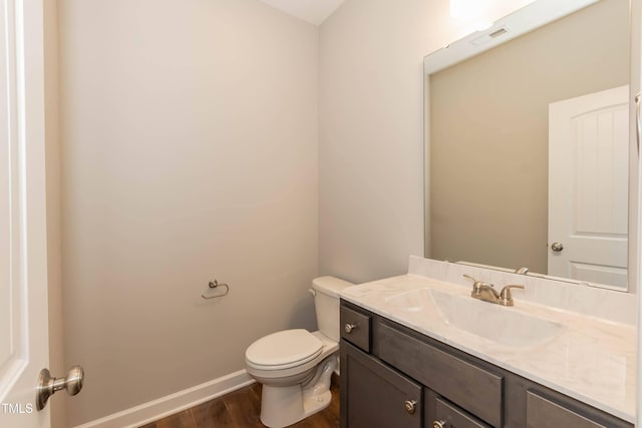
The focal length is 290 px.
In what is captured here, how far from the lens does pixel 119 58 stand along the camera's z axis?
155 centimetres

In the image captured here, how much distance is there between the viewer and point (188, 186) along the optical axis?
1.77 metres

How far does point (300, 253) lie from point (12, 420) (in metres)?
1.86

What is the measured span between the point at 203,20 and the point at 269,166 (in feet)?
3.22

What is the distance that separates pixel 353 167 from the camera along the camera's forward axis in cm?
197

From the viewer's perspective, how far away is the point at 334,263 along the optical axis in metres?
2.17

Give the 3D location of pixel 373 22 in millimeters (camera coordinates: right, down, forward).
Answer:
(325, -1181, 1769)

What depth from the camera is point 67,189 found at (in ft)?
4.70

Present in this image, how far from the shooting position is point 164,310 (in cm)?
171

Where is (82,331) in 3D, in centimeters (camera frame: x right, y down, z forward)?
(-123, 61, 148)

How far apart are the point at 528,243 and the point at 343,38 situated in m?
1.74

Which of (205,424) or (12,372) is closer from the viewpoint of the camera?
(12,372)

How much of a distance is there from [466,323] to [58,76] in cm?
217

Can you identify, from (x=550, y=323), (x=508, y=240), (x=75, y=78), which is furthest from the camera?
(x=75, y=78)

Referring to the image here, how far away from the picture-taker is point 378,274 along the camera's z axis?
1.80 m

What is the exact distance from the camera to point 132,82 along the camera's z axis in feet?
5.22

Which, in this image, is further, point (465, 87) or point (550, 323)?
point (465, 87)

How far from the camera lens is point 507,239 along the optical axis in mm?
1227

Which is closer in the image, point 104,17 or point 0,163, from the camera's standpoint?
point 0,163

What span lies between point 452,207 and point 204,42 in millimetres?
1778

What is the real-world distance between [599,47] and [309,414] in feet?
7.06

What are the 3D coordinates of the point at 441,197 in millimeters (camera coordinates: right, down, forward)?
(620, -82, 1472)

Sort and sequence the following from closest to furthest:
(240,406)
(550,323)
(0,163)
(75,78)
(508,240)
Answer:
(0,163)
(550,323)
(508,240)
(75,78)
(240,406)
